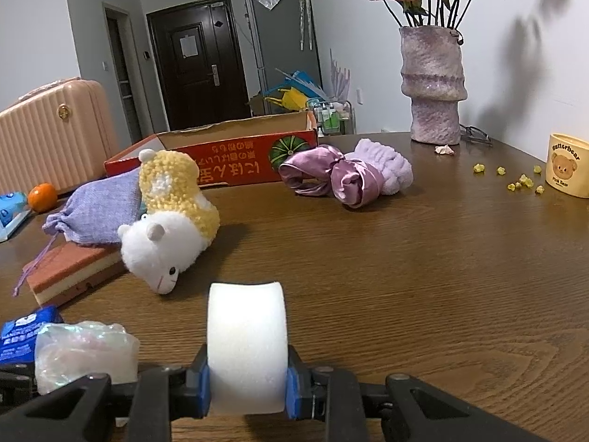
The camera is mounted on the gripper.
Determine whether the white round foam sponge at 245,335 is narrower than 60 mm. yes
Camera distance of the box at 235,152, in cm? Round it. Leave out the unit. 47
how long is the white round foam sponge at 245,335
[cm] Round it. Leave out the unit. 5
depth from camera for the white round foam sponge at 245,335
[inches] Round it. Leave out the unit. 5
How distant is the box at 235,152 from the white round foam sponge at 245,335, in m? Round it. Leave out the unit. 0.40
